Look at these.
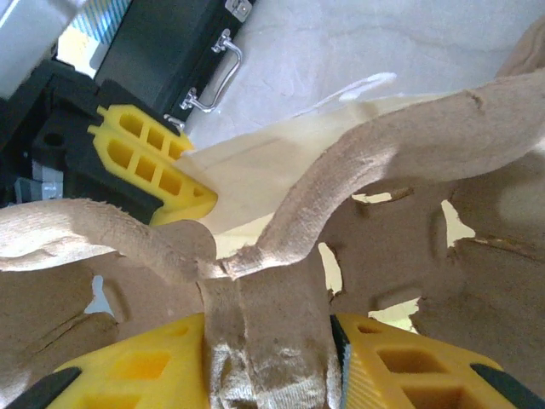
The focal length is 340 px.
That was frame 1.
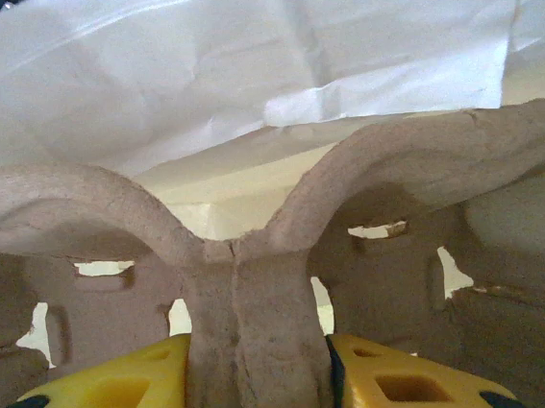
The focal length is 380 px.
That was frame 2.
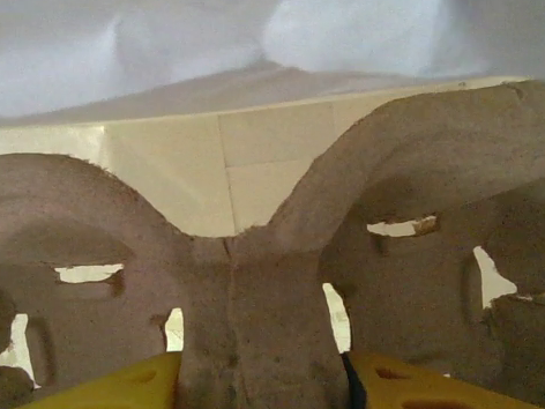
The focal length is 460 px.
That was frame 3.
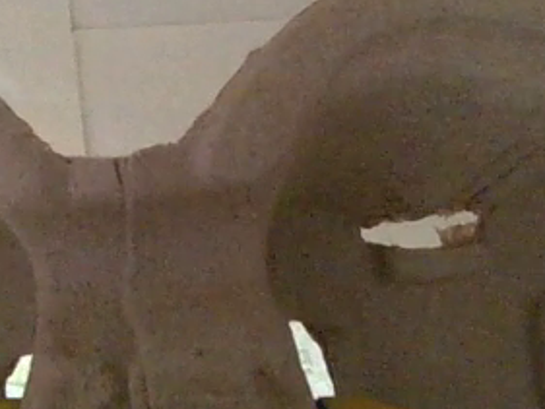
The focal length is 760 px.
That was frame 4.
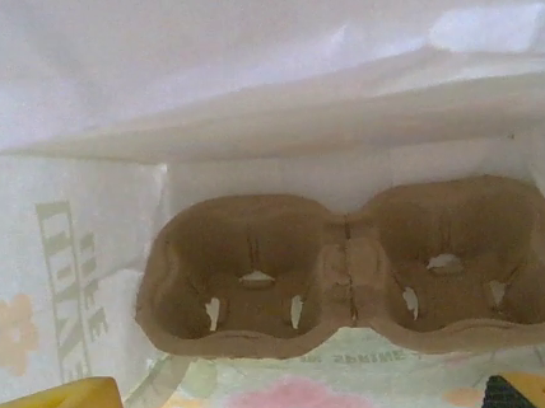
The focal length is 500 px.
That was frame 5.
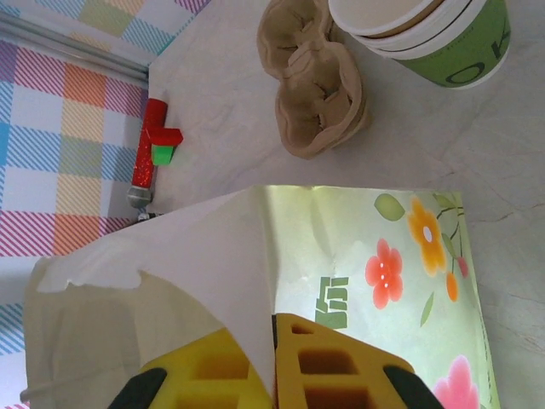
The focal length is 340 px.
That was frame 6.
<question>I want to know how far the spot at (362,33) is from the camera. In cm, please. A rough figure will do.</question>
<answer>20</answer>
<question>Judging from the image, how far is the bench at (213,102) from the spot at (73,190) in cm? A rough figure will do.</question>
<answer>38</answer>
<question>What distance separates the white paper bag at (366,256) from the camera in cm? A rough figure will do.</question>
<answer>15</answer>
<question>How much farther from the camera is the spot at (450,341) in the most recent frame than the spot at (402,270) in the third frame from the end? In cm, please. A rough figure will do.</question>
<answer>8</answer>
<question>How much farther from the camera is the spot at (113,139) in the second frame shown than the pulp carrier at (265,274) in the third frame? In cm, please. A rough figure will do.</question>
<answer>16</answer>
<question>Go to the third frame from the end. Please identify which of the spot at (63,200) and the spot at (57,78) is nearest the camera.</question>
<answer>spot at (63,200)</answer>
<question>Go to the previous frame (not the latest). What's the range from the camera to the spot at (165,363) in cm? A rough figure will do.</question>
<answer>27</answer>
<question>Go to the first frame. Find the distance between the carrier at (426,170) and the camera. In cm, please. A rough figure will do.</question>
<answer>8</answer>
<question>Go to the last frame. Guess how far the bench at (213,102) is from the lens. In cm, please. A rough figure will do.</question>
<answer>58</answer>
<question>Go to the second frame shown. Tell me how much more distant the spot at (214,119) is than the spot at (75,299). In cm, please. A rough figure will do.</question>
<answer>10</answer>
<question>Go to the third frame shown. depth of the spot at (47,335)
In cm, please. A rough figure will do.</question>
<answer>12</answer>
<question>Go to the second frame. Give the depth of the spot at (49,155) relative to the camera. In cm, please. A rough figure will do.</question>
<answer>23</answer>
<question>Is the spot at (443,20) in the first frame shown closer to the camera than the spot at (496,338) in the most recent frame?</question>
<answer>no</answer>
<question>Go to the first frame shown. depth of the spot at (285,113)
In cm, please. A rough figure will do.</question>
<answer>44</answer>
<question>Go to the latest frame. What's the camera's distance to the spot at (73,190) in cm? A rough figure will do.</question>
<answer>72</answer>
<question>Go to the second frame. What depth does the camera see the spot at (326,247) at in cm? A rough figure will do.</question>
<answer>11</answer>
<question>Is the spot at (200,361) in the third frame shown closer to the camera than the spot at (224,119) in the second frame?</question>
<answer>yes</answer>
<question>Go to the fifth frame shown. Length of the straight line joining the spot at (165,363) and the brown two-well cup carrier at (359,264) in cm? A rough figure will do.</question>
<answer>12</answer>
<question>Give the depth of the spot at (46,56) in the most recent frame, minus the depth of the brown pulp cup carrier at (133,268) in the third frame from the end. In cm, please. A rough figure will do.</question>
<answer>66</answer>
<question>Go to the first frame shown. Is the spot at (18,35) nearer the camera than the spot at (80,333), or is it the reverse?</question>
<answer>spot at (18,35)</answer>
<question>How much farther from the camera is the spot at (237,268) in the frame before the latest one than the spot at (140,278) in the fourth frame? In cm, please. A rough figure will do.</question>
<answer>23</answer>
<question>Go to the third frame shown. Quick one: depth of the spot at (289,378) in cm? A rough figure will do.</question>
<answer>7</answer>
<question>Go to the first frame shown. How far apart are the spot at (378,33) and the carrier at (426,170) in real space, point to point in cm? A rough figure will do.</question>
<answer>37</answer>
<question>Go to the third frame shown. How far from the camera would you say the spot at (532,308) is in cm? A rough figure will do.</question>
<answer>11</answer>
